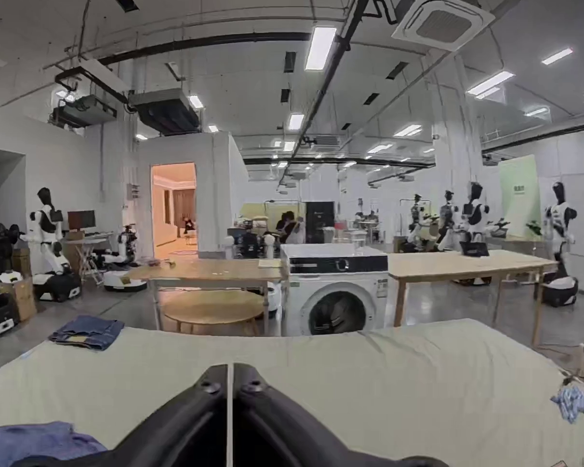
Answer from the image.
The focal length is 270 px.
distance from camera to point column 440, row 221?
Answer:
17.5 ft
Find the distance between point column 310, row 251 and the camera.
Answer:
5.4 ft
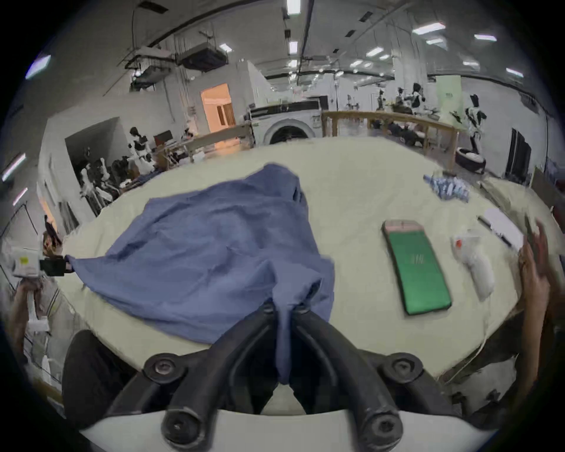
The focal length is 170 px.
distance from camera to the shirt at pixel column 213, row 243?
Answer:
0.9 ft
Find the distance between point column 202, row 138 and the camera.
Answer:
4.5 ft
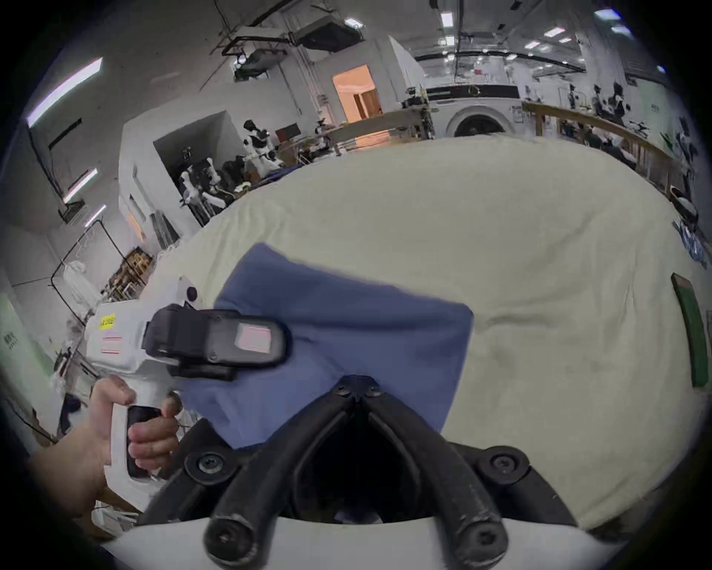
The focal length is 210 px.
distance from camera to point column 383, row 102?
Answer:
14.3 ft
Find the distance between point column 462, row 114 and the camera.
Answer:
2.8 ft
